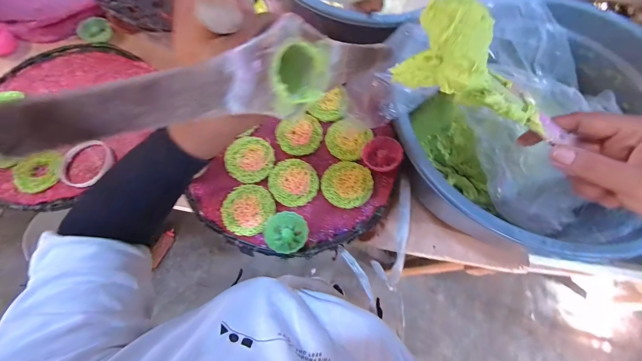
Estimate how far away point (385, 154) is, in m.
0.452
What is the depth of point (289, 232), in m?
0.409
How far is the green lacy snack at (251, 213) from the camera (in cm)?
43.8
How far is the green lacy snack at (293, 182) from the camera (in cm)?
46.1
